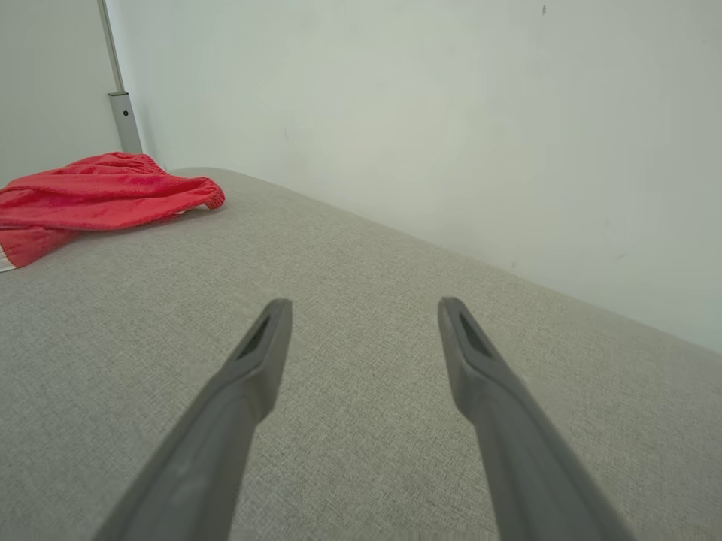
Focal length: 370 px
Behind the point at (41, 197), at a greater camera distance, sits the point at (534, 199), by 117 mm.
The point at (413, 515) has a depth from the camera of 168 mm.
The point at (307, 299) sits 287 mm from the camera.
